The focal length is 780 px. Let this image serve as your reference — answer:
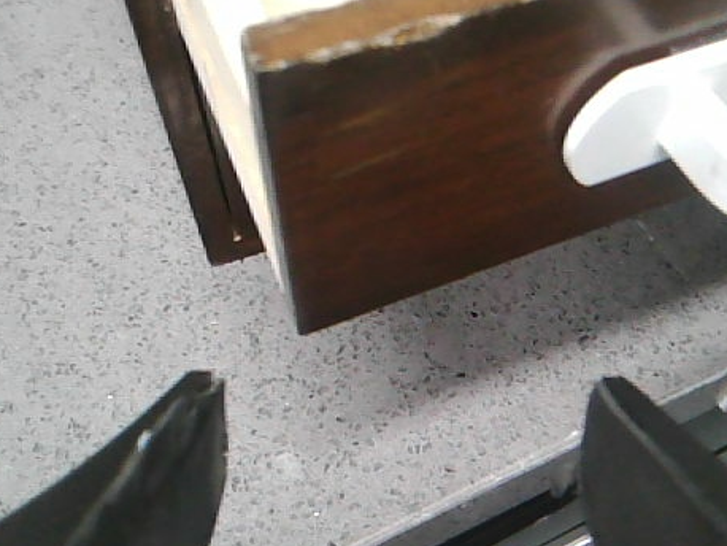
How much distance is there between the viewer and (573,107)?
5.44 inches

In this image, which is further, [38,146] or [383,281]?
[38,146]

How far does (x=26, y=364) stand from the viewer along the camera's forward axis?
0.298 meters

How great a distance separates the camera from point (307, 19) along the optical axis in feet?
0.358

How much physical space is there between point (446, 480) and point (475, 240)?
0.431ft

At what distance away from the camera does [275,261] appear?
0.156 m

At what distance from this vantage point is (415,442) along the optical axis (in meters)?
0.277

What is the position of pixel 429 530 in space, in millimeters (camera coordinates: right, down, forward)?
(22, 85, 267)

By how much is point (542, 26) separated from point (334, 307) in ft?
0.235

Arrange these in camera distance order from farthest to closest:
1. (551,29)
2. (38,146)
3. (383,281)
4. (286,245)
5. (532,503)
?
1. (38,146)
2. (532,503)
3. (383,281)
4. (286,245)
5. (551,29)

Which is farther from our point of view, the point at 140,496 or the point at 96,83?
the point at 96,83

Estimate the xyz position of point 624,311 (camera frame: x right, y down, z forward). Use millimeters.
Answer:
(102, 15, 302)

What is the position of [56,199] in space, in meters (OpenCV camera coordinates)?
(-0.130, -0.032, 0.341)

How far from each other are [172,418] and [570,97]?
0.282ft

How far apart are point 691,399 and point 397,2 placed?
23.0cm

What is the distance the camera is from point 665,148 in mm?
151

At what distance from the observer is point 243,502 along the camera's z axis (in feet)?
0.880

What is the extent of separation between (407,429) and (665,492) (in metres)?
0.196

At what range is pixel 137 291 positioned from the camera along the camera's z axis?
31.4 cm

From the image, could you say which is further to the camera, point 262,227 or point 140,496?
point 262,227

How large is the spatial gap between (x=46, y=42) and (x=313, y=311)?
30.7cm

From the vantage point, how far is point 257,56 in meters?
0.106

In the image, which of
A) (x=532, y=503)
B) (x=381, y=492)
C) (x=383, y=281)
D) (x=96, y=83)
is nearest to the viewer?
(x=383, y=281)
